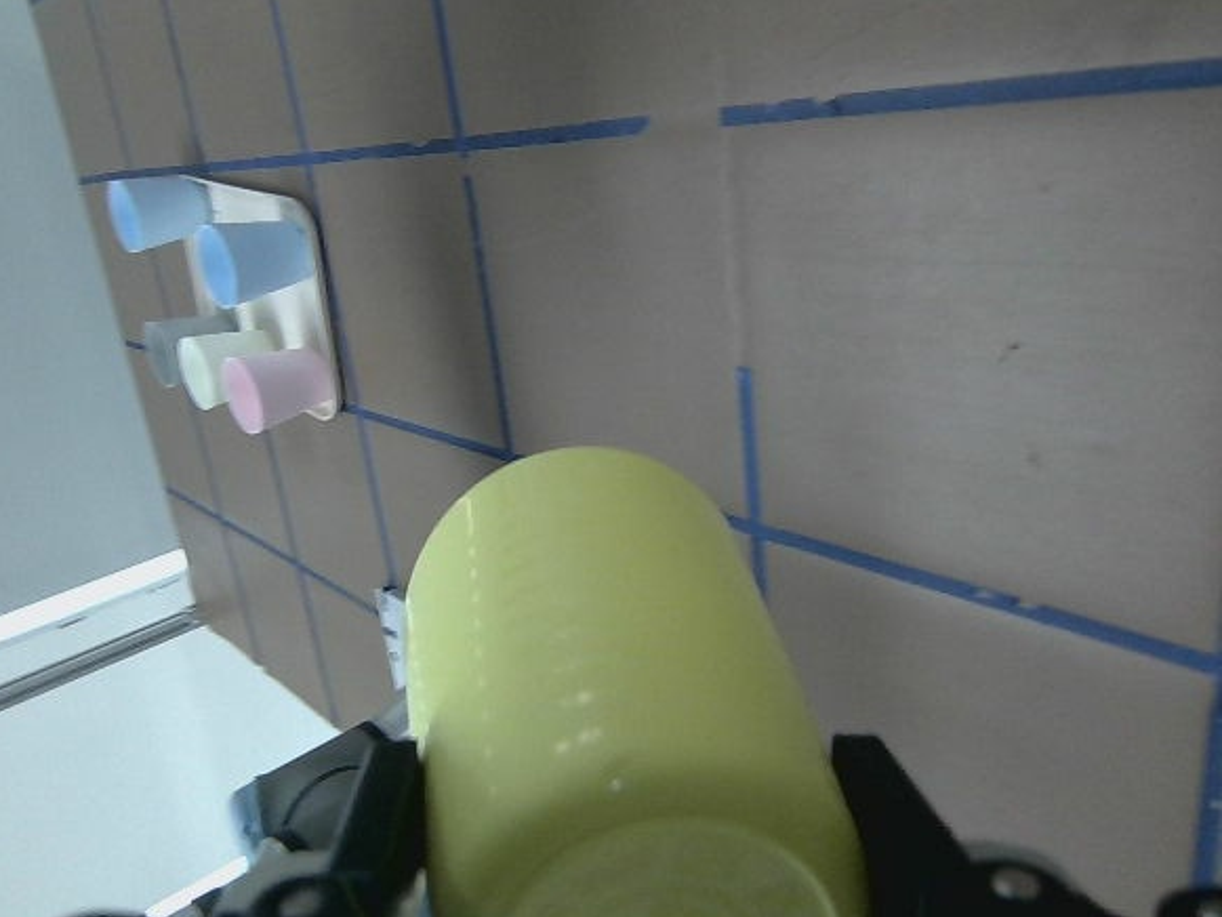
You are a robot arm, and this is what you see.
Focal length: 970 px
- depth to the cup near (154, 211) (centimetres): 102.0
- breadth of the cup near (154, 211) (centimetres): 7.0
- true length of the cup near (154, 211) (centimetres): 10.6
